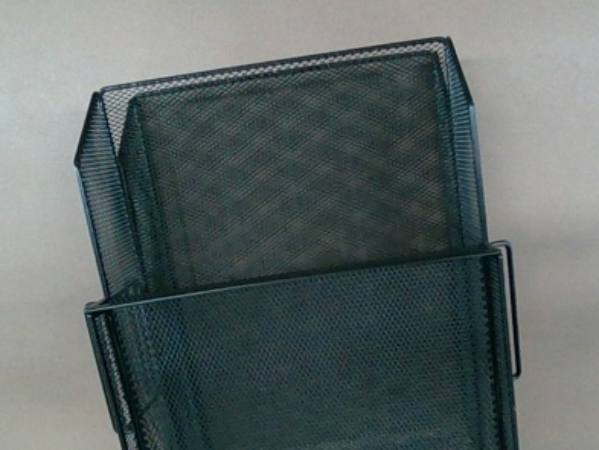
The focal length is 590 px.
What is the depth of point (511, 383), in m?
0.373
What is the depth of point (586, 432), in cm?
52.4
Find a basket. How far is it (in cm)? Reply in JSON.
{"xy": [299, 324], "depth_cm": 50.1}
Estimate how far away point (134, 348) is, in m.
0.399
